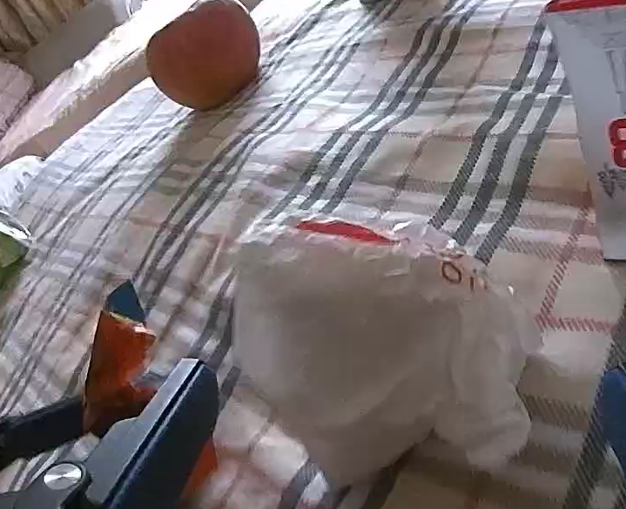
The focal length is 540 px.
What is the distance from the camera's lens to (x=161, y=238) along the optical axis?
29.0 cm

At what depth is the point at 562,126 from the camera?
18.8cm

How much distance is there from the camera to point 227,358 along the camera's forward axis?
20.8 centimetres

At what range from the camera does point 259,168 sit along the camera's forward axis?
0.274 metres

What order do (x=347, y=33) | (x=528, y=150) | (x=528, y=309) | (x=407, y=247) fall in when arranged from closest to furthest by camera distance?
(x=407, y=247), (x=528, y=309), (x=528, y=150), (x=347, y=33)

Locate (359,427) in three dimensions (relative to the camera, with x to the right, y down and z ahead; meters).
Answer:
(0.009, 0.038, 0.114)

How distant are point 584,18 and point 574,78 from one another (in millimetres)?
16

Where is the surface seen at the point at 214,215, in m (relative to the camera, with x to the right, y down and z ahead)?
(-0.051, -0.019, 0.272)

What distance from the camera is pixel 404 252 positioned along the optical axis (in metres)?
0.108

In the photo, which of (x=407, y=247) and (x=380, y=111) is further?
(x=380, y=111)

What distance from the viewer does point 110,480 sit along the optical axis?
0.077 meters

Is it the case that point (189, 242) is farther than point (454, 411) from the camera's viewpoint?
Yes

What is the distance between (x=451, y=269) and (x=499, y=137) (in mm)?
118

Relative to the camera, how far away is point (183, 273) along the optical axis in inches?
10.13

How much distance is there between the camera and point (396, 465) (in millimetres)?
145

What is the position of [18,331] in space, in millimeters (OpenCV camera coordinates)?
(-210, 56, 336)

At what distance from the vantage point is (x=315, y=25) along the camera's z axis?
0.413 m

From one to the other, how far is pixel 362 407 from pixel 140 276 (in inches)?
7.84

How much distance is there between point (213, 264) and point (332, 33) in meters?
0.225

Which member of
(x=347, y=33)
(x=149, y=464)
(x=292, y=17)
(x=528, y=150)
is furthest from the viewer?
(x=292, y=17)

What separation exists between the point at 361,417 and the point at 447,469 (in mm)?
43

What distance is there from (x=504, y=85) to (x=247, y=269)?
0.180m

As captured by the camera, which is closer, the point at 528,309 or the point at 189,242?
the point at 528,309
